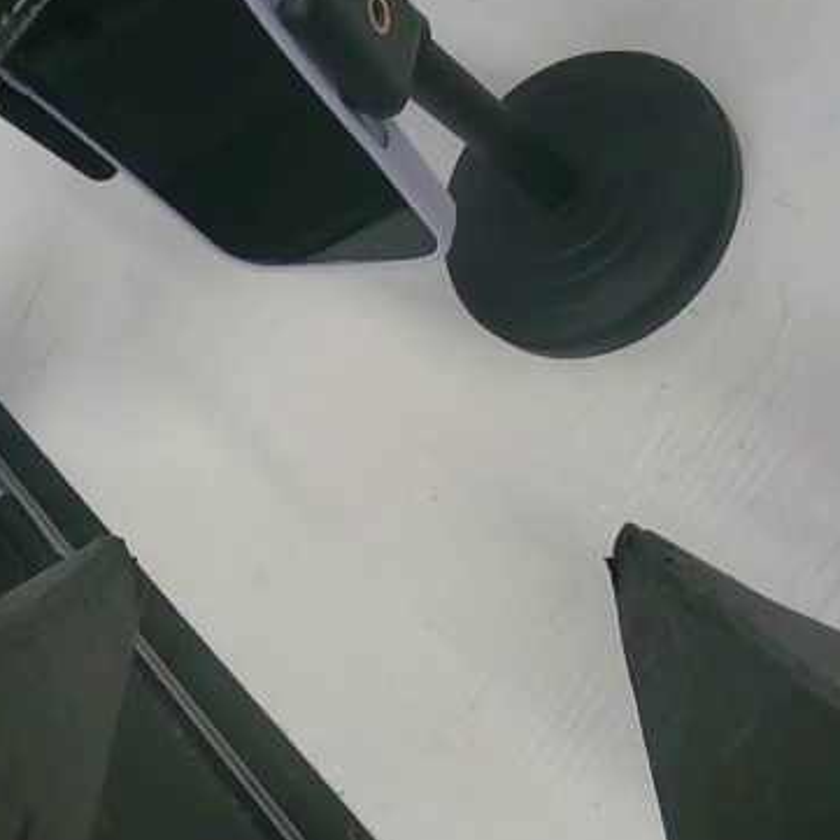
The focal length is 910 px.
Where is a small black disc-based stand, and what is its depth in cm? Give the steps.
Position in the image: (592, 198)
Endpoints: (493, 333), (694, 77)
Size in pixels = √((694 − 493)² + (333 − 77)²) = 325 px
Physical size ≈ 11.0 cm
Distance from the camera = focal length × physical size ÷ size in pixels = 910 × 11.0 ÷ 325 = 30.8 cm
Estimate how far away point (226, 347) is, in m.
0.442
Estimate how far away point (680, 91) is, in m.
0.308
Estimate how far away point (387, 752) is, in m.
0.347
